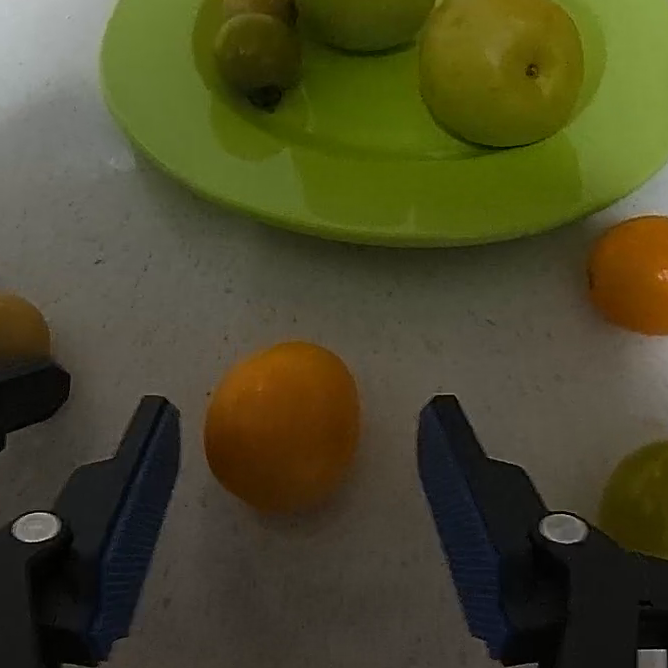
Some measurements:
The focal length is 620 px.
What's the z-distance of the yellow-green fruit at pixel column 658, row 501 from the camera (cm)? Around 10.2 cm.
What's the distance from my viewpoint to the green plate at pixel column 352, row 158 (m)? Looks like 0.183 m.
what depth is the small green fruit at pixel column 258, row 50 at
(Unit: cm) Estimated at 18.8 cm.
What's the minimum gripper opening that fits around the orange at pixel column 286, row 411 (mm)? Looks like 32 mm.
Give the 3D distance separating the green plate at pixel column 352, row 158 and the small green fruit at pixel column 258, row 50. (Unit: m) Just about 0.046 m.
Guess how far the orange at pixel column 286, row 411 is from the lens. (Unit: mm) Approximately 119 mm.
